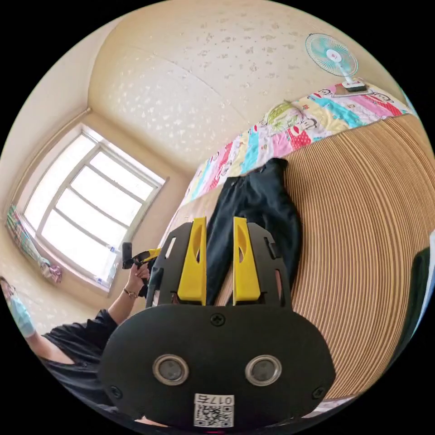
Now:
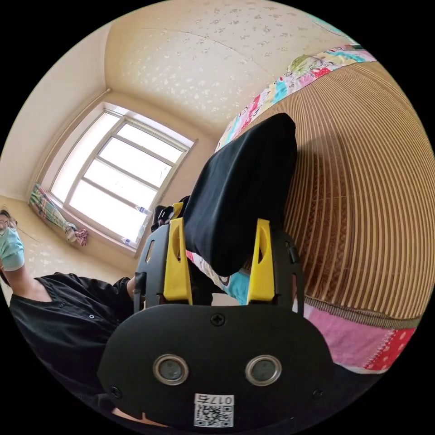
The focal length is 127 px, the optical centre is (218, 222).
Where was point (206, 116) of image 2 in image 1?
[179, 155]
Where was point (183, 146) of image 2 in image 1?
[155, 182]
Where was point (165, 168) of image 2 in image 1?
[135, 206]
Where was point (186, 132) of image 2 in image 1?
[159, 170]
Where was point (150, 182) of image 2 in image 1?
[120, 220]
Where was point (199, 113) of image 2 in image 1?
[172, 151]
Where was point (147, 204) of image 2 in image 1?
[117, 243]
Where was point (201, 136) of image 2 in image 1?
[173, 174]
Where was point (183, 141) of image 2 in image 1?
[155, 178]
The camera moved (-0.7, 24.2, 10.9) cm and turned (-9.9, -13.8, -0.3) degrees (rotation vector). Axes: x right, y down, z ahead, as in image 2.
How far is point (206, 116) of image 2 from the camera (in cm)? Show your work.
Same point in image 1: (179, 155)
Lens distortion: too large to triangulate
Estimated depth ≈ 135.4 cm
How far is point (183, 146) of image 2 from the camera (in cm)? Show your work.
Same point in image 1: (155, 182)
Lens distortion: too large to triangulate
Estimated depth ≈ 168.4 cm
